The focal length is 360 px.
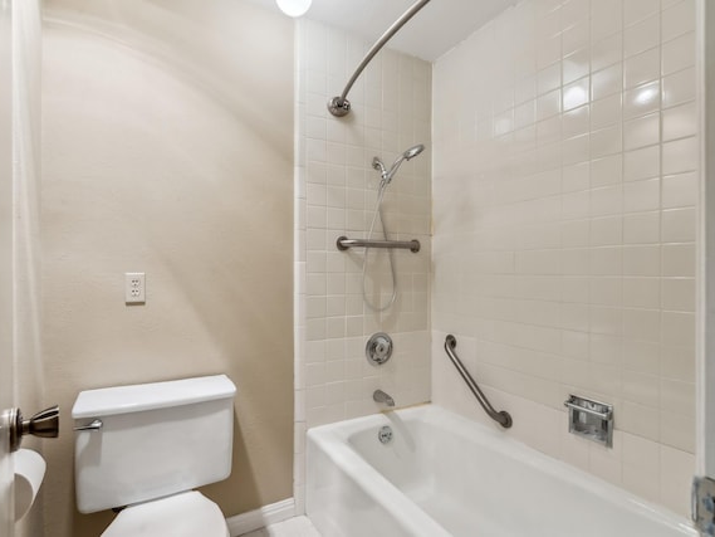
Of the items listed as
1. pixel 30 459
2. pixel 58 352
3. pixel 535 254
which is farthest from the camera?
pixel 535 254

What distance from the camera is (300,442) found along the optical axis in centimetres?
167

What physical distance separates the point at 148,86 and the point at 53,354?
107 centimetres

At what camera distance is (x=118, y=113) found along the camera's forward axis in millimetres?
1329

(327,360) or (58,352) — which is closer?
(58,352)

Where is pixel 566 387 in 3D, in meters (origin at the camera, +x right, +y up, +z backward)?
(0.80, -0.46, -1.42)

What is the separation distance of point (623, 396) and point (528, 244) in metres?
0.64

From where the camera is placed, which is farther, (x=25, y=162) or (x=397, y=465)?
(x=397, y=465)

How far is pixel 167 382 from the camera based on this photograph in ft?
4.49

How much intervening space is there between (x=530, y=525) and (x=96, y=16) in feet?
8.33

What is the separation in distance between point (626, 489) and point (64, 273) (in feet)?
6.86

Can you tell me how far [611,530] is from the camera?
3.97ft

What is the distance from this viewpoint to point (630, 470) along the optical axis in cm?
124

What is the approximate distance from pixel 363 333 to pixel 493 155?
1.07 metres

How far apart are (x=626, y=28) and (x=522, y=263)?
882 millimetres

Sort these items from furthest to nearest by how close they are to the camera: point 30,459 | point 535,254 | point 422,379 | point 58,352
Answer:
1. point 422,379
2. point 535,254
3. point 58,352
4. point 30,459

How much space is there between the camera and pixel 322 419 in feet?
5.65

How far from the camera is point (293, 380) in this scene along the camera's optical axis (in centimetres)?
168

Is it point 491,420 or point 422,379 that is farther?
point 422,379

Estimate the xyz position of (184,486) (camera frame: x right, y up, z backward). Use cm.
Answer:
(-62, -78, -126)

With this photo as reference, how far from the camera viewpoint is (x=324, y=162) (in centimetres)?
175

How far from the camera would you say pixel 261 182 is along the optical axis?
5.30 feet

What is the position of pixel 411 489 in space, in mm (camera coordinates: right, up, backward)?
(263, -1095, -1781)
